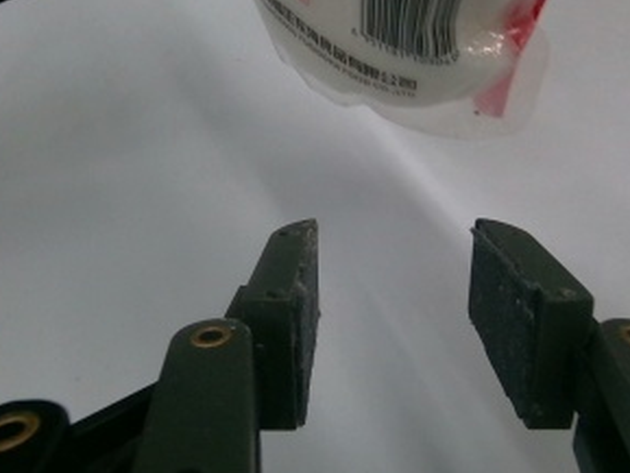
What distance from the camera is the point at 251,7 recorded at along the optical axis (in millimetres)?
296

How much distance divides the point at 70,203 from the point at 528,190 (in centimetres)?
21.1

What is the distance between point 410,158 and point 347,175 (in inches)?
1.15

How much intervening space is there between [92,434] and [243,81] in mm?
225

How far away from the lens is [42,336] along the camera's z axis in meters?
0.203

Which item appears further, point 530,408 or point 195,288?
point 195,288

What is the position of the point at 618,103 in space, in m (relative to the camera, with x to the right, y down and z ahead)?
(0.134, -0.059, 0.197)

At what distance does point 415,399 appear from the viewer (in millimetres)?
153

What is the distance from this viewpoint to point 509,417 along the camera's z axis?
0.143 meters

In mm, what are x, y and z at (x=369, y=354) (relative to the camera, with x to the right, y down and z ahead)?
(19, 41, 166)

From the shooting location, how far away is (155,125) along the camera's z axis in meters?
0.257

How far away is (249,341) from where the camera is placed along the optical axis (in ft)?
0.231

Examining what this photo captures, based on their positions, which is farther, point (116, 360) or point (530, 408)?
point (116, 360)

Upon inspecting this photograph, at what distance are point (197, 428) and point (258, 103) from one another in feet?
0.706

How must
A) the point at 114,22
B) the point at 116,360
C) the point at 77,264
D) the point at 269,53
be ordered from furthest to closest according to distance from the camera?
the point at 114,22
the point at 269,53
the point at 77,264
the point at 116,360

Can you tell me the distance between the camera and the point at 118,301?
0.665ft

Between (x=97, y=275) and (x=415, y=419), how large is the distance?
0.146 metres

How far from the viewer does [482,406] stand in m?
0.147

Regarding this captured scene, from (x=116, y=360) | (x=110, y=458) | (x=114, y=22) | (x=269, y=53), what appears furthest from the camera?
(x=114, y=22)

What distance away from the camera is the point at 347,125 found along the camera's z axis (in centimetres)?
22.6

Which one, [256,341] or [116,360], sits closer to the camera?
[256,341]

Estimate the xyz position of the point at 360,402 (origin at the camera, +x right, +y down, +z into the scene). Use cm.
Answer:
(1.6, 5.5, 15.7)

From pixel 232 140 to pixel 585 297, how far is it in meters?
0.197
